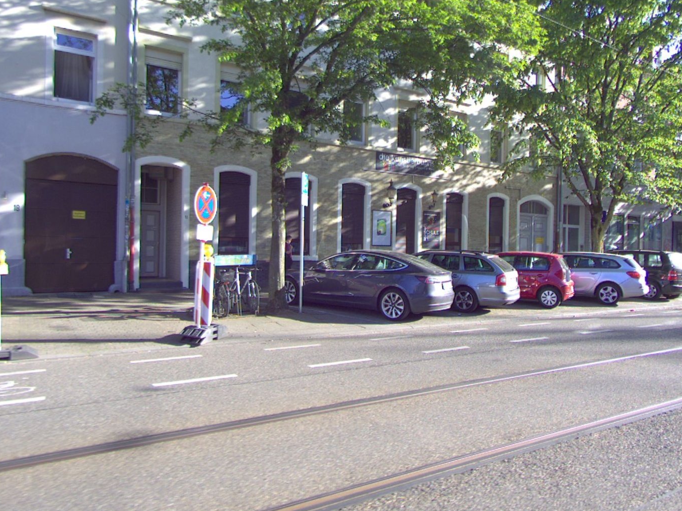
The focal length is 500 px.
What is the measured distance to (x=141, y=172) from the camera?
1580cm

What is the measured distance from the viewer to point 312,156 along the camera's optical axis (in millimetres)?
16517

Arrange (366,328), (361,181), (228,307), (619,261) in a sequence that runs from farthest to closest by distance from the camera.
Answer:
(361,181) → (619,261) → (228,307) → (366,328)

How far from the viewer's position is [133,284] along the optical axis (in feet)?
43.4

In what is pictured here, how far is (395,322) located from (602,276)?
352 inches

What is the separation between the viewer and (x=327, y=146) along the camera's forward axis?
55.1 ft

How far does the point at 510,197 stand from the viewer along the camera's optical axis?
867 inches

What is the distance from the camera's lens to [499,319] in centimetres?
1044

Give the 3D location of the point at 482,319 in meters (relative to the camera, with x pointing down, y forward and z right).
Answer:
(1.28, 10.38, 2.92)

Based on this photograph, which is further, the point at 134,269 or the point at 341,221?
the point at 341,221

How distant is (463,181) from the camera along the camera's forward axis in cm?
2048

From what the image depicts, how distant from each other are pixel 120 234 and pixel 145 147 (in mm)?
2431

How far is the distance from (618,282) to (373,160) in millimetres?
8663

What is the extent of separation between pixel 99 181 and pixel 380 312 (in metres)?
8.39

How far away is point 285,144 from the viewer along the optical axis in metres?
10.7

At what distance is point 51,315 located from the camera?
336 inches

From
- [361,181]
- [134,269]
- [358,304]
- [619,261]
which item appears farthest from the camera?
[361,181]

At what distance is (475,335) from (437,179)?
39.9 ft

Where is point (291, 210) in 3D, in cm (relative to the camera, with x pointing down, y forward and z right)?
(-142, 1638, -165)

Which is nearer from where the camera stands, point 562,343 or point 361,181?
point 562,343

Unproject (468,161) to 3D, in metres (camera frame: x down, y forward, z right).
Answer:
(-3.71, 20.49, 5.21)

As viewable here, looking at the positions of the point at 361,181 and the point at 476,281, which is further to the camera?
the point at 361,181

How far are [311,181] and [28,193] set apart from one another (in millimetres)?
8182
